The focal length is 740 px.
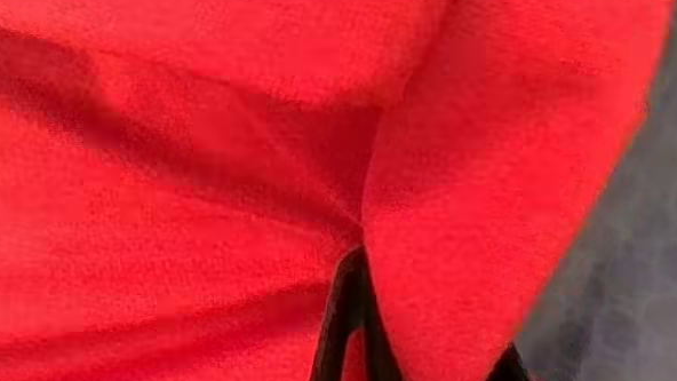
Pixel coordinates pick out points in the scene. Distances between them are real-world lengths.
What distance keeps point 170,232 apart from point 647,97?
0.074 metres

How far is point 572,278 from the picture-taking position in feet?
0.361

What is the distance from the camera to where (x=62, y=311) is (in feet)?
0.401

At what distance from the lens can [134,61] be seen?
0.376ft

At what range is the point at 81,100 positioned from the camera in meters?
0.116

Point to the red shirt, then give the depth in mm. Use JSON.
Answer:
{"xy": [65, 200], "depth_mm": 117}

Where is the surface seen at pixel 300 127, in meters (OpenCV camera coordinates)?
(-0.006, -0.009, 0.116)

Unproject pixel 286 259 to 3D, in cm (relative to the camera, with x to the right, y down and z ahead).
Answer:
(-0.8, 1.1, 11.9)

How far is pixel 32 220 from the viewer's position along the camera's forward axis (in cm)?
11.9

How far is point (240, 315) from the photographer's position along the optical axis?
122mm

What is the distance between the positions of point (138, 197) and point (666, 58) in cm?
8.0

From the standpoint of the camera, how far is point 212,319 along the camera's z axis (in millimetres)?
122

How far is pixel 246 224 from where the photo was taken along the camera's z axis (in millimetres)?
117

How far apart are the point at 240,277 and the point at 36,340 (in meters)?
0.038

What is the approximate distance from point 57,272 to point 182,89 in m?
0.037
